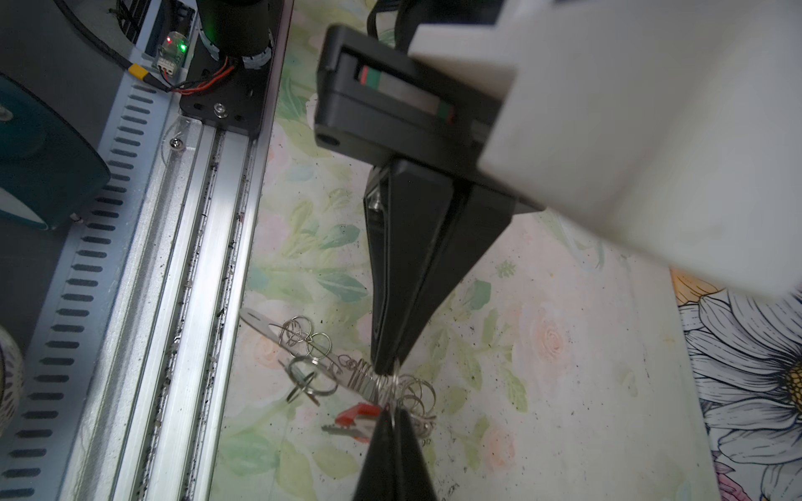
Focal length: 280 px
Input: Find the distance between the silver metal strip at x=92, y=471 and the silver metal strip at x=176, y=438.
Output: roughly 4.9 centimeters
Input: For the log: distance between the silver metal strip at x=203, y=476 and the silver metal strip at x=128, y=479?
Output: roughly 4.8 centimeters
